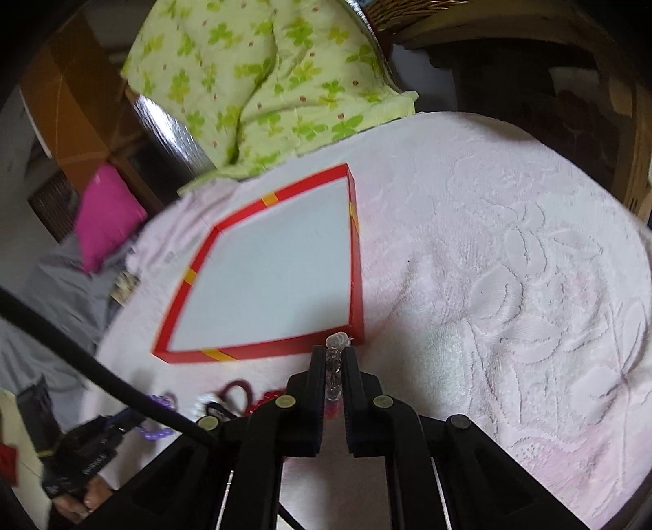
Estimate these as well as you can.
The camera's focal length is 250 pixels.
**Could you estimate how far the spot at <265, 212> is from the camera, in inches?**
The camera is 15 in from the spot at <265, 212>.

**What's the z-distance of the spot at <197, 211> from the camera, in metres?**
The spot at <197, 211> sits about 0.56 m away.

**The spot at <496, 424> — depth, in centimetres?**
It's about 11 cm away.

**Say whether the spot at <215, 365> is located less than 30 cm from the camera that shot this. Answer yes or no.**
yes

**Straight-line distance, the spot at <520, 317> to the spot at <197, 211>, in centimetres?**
Estimated: 68 cm.

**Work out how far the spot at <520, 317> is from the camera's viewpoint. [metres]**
Roughly 0.14 m.

